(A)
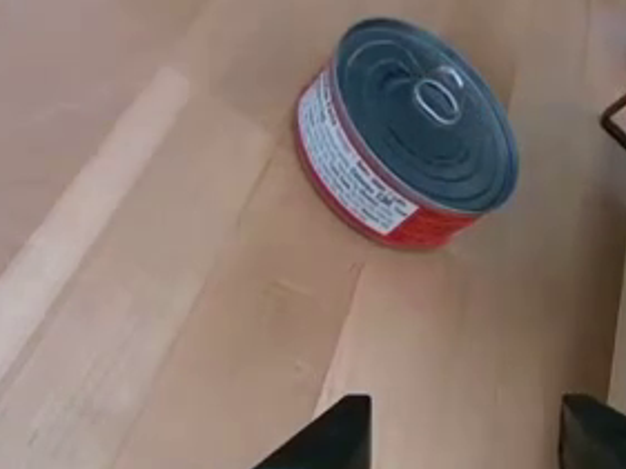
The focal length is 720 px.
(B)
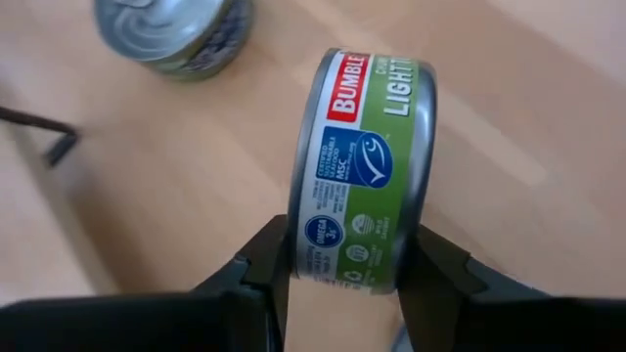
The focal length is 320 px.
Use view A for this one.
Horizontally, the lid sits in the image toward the right.
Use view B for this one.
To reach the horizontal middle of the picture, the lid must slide right.
